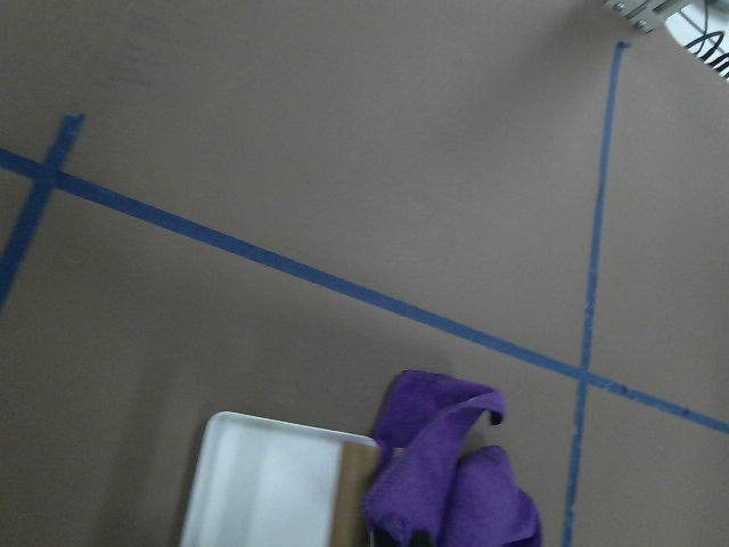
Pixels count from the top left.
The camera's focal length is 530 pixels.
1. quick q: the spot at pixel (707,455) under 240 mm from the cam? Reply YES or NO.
NO
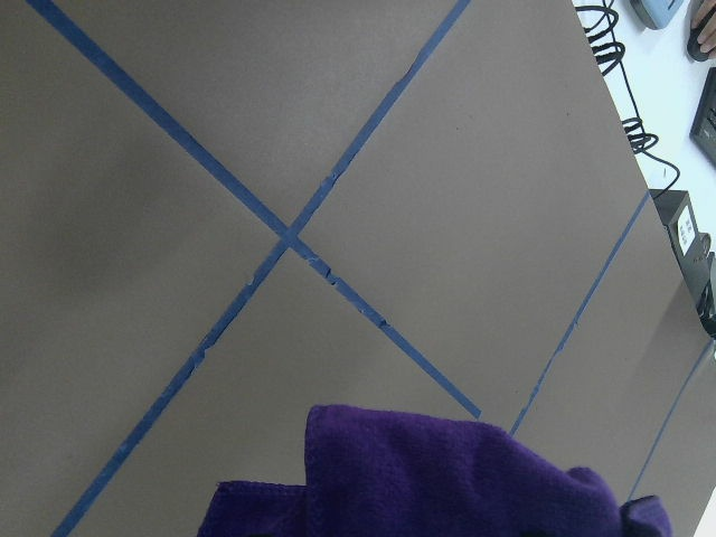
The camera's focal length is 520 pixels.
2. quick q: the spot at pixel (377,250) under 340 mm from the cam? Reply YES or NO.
NO
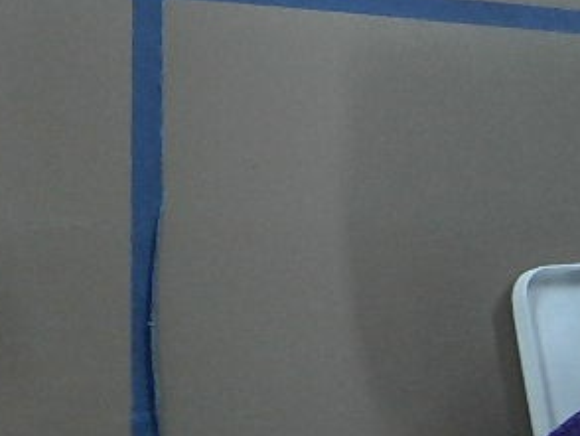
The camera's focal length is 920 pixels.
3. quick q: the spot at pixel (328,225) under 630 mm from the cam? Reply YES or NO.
YES
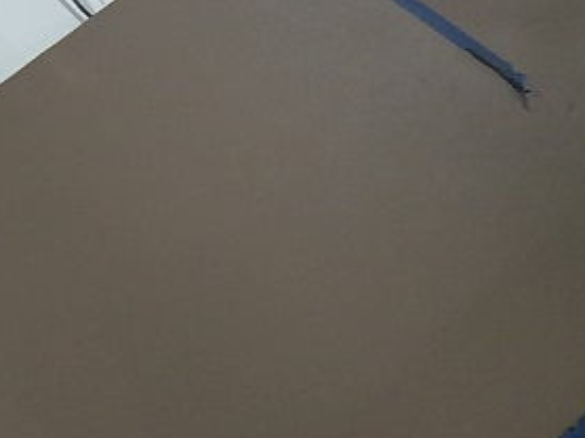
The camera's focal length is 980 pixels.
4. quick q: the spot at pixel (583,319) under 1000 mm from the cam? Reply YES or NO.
YES
